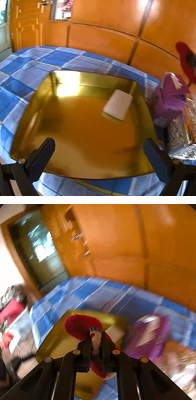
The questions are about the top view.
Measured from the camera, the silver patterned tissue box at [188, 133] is 161 millimeters away.
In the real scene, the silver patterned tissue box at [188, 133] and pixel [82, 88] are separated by 320 millimeters, point to point.
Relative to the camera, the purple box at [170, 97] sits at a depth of 196 millimeters.
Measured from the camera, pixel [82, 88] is 335 millimeters away.
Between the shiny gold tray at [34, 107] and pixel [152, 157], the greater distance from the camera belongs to the shiny gold tray at [34, 107].
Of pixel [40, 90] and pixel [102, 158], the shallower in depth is pixel [102, 158].
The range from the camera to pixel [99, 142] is 219 millimeters.
